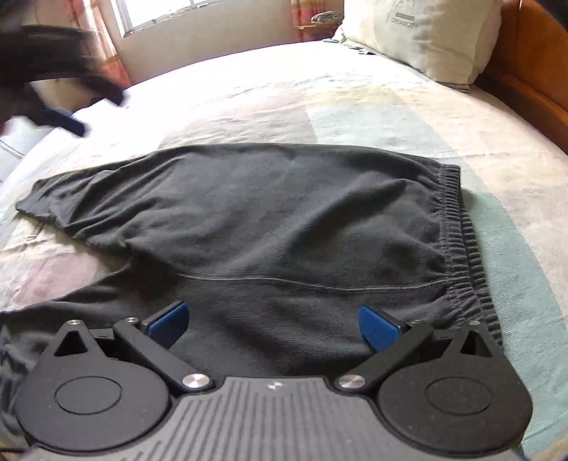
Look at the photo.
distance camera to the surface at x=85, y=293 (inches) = 8
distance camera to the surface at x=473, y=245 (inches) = 6
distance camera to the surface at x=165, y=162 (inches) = 13
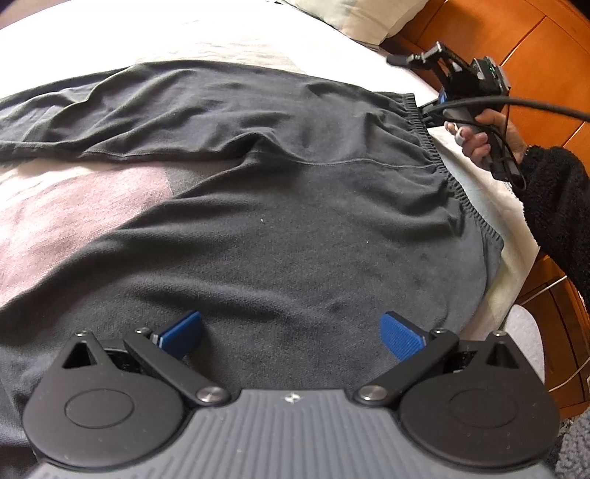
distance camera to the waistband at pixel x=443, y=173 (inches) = 12
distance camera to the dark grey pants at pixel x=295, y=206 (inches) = 8
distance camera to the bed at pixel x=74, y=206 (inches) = 6
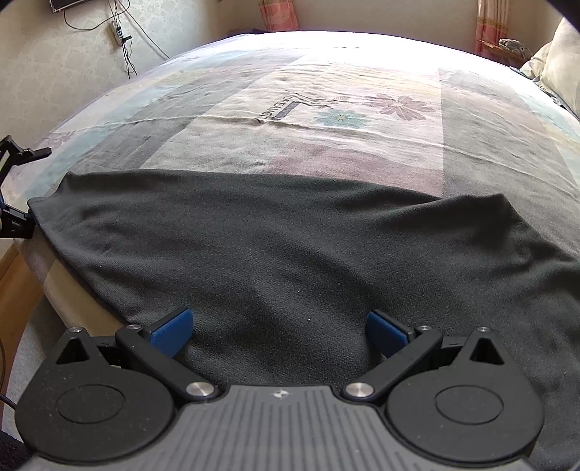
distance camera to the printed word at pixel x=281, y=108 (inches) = 14
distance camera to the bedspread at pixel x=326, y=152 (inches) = 10
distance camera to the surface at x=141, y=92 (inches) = 24
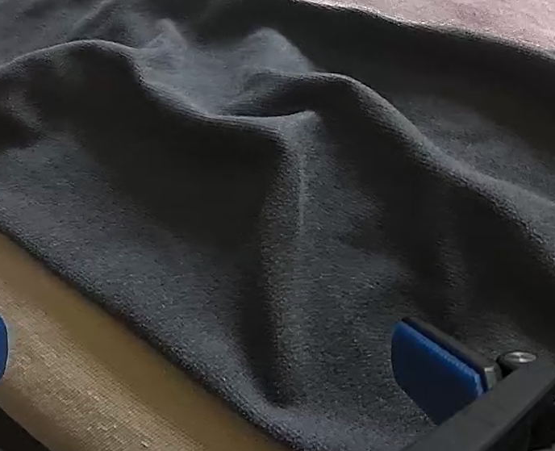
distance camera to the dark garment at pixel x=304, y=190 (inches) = 8
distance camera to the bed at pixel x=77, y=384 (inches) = 7
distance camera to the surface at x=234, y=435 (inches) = 7
